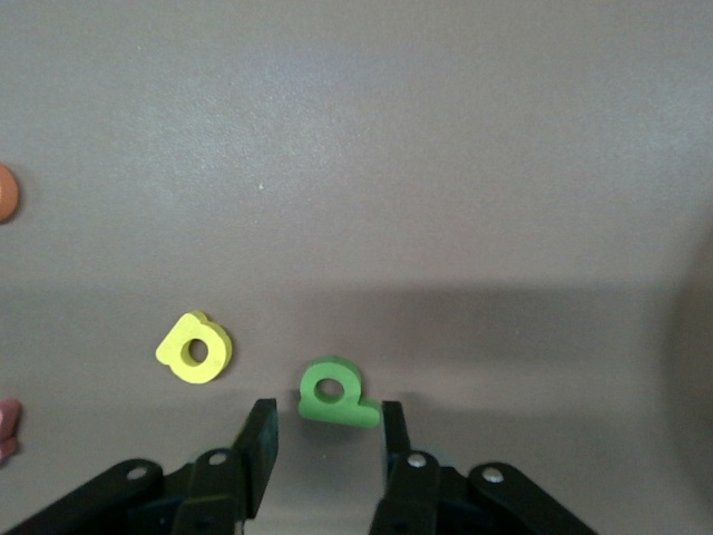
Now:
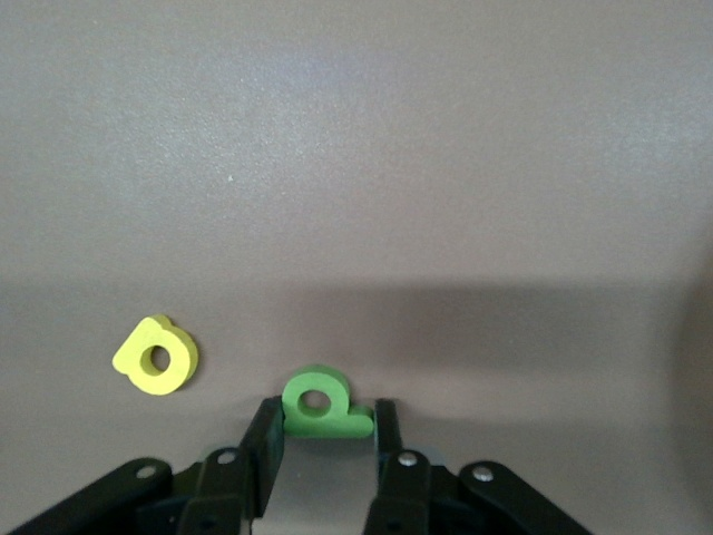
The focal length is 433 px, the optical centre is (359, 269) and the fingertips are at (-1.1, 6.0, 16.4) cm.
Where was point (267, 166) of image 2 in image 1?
[294, 175]
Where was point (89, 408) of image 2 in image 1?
[133, 396]
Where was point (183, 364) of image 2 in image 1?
[219, 355]
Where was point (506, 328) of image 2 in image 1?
[512, 320]
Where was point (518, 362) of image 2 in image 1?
[522, 354]
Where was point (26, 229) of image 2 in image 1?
[75, 234]
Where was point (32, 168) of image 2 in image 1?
[82, 180]
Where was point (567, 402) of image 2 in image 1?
[569, 392]
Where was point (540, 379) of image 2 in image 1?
[543, 370]
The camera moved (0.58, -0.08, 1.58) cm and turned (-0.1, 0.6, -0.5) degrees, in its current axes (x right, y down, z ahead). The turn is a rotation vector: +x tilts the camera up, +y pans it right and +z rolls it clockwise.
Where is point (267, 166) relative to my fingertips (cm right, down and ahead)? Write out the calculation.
Match in image 1: (294, 175)
Lens distortion: small
With the camera's turn undone = (294, 175) rotated by (0.1, -0.6, 0.5) degrees = (290, 173)
Disparity in x = 290 - 267 = 23 px
Pixels from centre = 290 - 359 = -69 px
Depth = (focal length * move right - pixels from centre * move ahead) / disparity = (433 * 0.58 - (-69) * 1.58) / 23 = (251.14 - (-109.02)) / 23 = 360.16 / 23 = 15.7 cm
Right of the camera = (x - centre x) * depth / focal length = (267 - 359) * 15.7 / 433 = -3.3 cm
Down from the camera = (y - centre y) * depth / focal length = (166 - 269) * 15.7 / 433 = -3.7 cm
From the fingertips = (right, down, depth) - fingertips = (-3.3, -3.7, 15.7) - (-1.1, 6.0, 16.4) = (-2.2, -9.7, -0.7) cm
Would the fingertips close on that exact spot? no
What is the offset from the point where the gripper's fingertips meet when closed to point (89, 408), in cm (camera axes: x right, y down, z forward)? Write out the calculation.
Match in image 1: (133, 396)
Lens distortion: small
With the camera's turn undone = (133, 396) rotated by (0.1, -0.6, 0.5) degrees = (126, 394)
Disparity in x = 126 - 89 = 37 px
Pixels from centre = 126 - 359 = -233 px
Depth = (focal length * move right - pixels from centre * move ahead) / disparity = (433 * 0.58 - (-233) * 1.58) / 37 = (251.14 - (-368.14)) / 37 = 619.28 / 37 = 16.7 cm
Right of the camera = (x - centre x) * depth / focal length = (89 - 359) * 16.7 / 433 = -10.4 cm
Down from the camera = (y - centre y) * depth / focal length = (408 - 269) * 16.7 / 433 = 5.4 cm
From the fingertips = (right, down, depth) - fingertips = (-10.4, 5.4, 16.7) - (-1.1, 6.0, 16.4) = (-9.3, -0.6, 0.3) cm
Would the fingertips close on that exact spot? no
